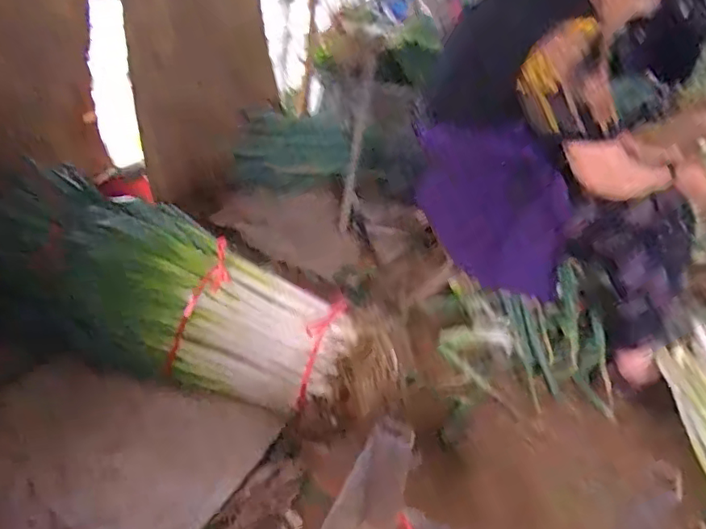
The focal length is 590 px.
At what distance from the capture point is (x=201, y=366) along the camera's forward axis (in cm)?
117.4

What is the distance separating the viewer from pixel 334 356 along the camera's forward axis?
112.9cm

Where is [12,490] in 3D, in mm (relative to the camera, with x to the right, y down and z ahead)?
(-575, 383, 956)

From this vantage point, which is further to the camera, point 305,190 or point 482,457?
point 305,190

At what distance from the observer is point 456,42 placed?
4.840ft

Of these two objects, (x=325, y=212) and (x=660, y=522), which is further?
(x=325, y=212)

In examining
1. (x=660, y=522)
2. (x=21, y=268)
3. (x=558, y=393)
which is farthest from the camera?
(x=558, y=393)

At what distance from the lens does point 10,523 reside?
36.22 inches

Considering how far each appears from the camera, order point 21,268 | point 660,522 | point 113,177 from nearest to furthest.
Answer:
point 660,522
point 21,268
point 113,177

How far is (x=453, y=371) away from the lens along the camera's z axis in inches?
53.22

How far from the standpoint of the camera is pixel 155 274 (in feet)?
4.071

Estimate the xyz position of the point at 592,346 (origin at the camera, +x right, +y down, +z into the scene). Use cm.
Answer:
(54.1, 18.6, 137.7)

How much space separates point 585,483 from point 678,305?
45.6 centimetres

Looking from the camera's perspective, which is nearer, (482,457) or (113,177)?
(482,457)

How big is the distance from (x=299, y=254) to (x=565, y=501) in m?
1.267

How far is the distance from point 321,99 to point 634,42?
1.199 m

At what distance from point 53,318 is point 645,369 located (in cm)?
129.0

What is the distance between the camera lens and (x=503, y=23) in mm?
1451

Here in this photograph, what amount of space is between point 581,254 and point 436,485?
0.611 m

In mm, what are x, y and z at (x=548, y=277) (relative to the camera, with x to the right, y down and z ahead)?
(460, 32, 1430)

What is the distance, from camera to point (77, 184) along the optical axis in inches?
56.22

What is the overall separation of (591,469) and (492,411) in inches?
8.04

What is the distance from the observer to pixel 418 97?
5.615 ft
